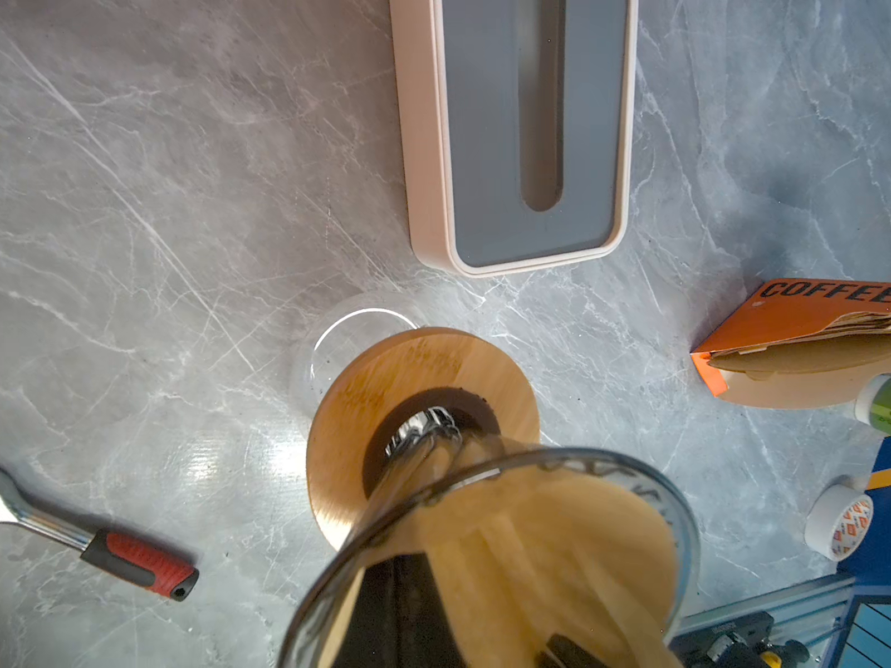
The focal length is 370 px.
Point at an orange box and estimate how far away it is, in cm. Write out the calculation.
Position in the image: (818, 335)
Endpoints: (818, 279), (818, 407)
Apparent size = 407 - 279 = 128 px
Actual size ≈ 10.5 cm
Depth = focal length × actual size / apparent size = 370 × 10.5 / 128 = 30.4 cm
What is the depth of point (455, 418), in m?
0.151
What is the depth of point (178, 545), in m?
0.250
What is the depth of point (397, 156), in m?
0.242
